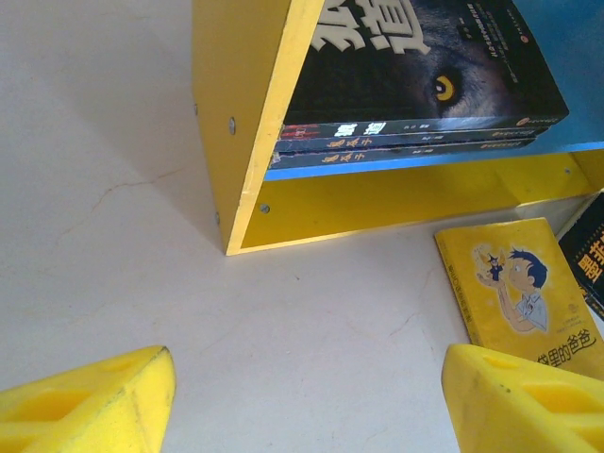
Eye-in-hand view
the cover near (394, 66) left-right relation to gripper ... right
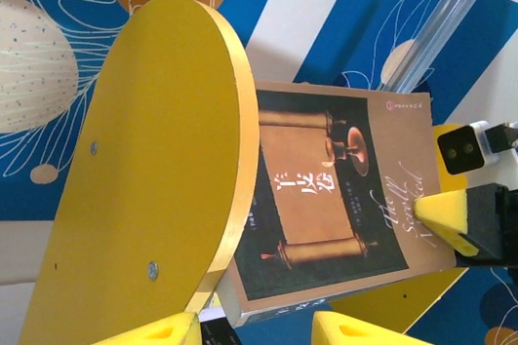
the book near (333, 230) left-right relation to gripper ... right
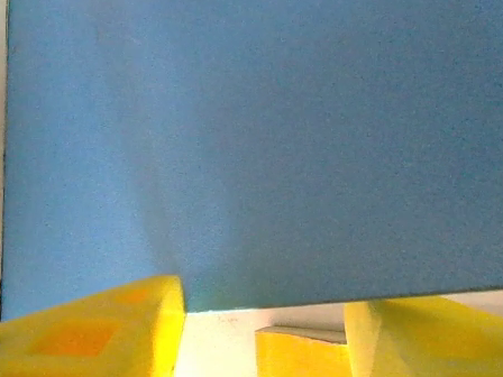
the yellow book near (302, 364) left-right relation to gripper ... right
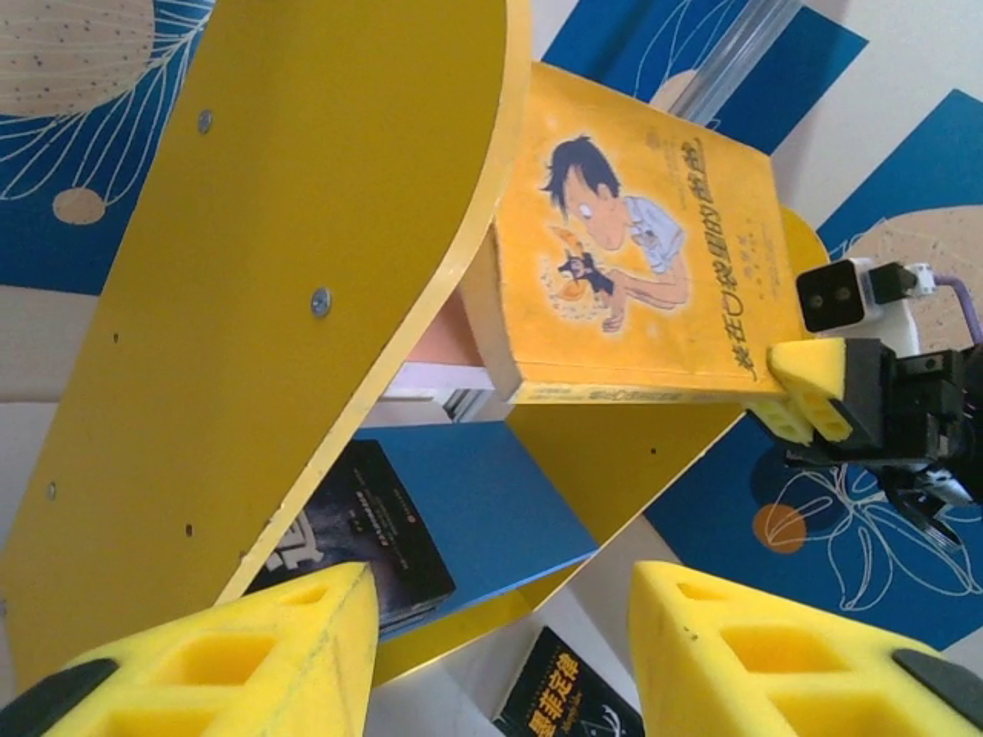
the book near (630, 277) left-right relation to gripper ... right
